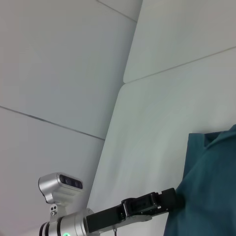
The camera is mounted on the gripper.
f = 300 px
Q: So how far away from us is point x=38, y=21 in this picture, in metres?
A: 0.809 metres
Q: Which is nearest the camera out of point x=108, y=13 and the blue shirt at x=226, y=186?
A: the blue shirt at x=226, y=186
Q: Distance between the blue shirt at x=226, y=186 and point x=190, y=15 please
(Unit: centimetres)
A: 40.6 centimetres
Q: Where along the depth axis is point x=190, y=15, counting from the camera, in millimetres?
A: 664 millimetres
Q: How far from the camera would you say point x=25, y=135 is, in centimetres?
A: 80.0 centimetres
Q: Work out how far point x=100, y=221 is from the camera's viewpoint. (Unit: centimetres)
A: 44.4 centimetres
